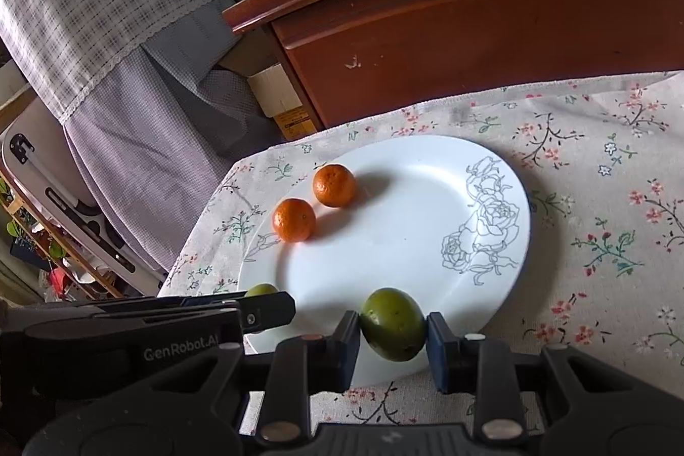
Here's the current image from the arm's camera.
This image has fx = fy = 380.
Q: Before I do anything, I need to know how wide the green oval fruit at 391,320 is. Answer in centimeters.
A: I'd say 2.8 cm.
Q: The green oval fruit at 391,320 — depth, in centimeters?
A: Looks like 13.6 cm.
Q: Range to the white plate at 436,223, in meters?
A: Maybe 0.247 m.
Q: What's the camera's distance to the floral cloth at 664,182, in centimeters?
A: That's 20.0 cm.
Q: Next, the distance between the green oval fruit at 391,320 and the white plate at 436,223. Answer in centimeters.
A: roughly 12.1 cm
